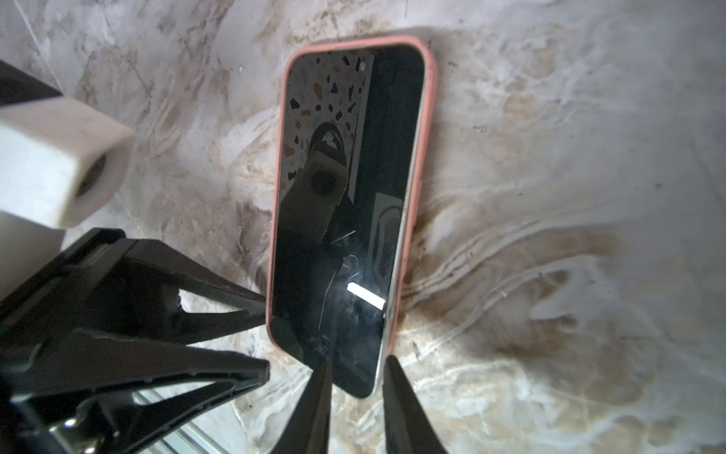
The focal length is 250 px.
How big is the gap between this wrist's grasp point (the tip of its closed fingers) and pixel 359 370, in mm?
39

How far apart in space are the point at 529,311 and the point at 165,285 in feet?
0.590

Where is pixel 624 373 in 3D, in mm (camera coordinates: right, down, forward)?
(96, 50, 92)

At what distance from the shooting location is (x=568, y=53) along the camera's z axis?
0.284 feet

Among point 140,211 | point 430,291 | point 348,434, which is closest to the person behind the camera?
point 430,291

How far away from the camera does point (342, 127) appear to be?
0.115 m

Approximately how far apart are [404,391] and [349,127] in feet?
0.317

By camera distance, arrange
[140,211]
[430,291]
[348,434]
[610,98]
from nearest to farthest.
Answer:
[610,98] → [430,291] → [348,434] → [140,211]

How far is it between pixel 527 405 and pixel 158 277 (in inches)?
7.31

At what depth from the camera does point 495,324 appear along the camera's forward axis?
0.108m

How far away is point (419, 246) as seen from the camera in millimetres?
116

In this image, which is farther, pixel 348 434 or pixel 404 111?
pixel 348 434

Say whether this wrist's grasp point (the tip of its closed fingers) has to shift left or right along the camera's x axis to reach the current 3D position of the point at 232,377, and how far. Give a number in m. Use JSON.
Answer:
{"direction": "left", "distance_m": 0.058}

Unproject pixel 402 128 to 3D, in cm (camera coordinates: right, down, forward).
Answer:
(1.8, -3.7, 10.4)

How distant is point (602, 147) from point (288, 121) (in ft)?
0.418

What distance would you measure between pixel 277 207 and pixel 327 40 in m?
0.081

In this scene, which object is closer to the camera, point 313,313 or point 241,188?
point 313,313

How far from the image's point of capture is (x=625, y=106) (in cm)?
8.2

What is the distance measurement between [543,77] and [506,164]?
0.030m

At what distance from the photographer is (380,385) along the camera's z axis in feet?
0.441

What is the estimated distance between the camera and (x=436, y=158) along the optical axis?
0.356 ft

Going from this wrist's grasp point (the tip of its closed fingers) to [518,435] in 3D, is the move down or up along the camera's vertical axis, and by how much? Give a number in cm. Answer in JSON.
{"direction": "down", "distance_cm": 3.4}

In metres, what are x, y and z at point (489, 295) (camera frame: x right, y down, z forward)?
(0.055, 0.028, 0.107)

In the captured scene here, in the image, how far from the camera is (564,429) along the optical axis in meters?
0.102

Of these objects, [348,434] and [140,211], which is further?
[140,211]

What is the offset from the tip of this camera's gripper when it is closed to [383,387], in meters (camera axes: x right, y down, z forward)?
(0.010, 0.004, -0.004)

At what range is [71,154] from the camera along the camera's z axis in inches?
3.11
